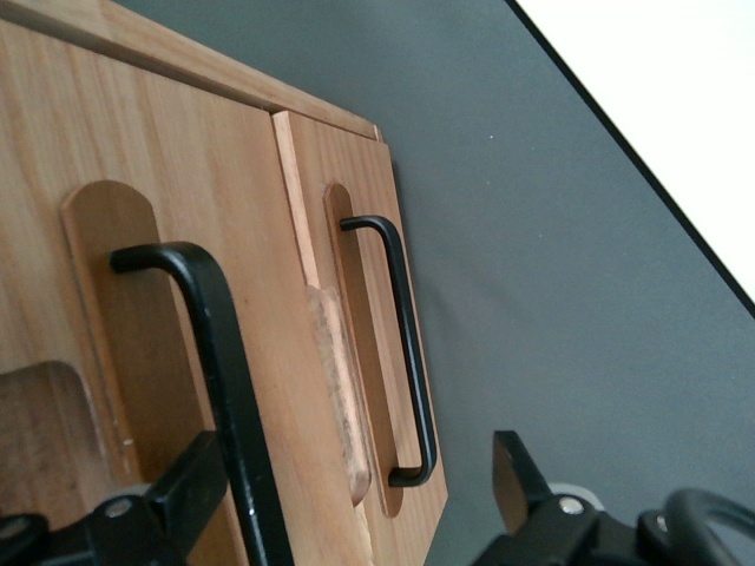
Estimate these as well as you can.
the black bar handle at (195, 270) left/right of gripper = left
